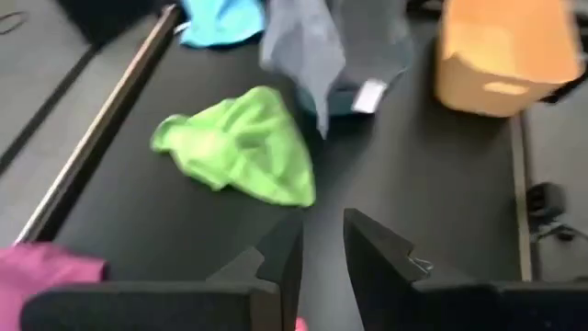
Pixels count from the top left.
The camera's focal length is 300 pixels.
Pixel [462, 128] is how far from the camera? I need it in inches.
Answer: 21.5 in
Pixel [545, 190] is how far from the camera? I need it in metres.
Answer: 0.441 m
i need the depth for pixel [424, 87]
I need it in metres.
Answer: 0.586 m
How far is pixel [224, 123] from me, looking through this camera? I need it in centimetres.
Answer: 50.5 cm
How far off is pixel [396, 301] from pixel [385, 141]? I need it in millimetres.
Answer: 498 mm
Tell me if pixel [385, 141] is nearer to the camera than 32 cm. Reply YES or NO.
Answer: NO
